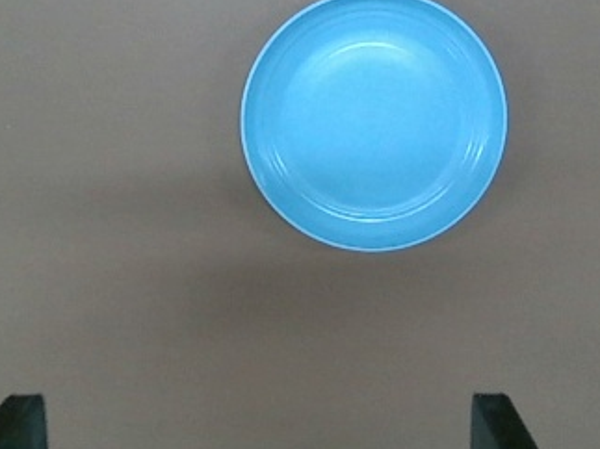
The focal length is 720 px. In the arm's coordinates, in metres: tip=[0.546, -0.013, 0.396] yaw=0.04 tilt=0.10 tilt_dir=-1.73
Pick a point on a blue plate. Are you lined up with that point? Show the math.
Blue plate: pixel (372, 97)
Going straight down, the gripper lands at: (303, 122)
Gap right in the picture ≈ 0.053 m
Gap up in the picture ≈ 0.018 m
Picture right, in the arm's axes = (cos(yaw), sin(yaw)) = (cos(0.04), sin(0.04)) = (0.999, 0.040)
Picture up, in the arm's axes = (-sin(yaw), cos(yaw)) = (-0.040, 0.999)
Move = gap right × picture right + gap up × picture up = 0.053 × (0.999, 0.040) + 0.018 × (-0.040, 0.999) = (0.052, 0.020) m
Target = tip + move = (0.546, -0.013) + (0.052, 0.020) = (0.598, 0.007) m
Distance to move = √(0.052² + 0.020²) = 0.056 m
Lined up (within 0.02 m)? 0.056 ≥ 0.02, so no
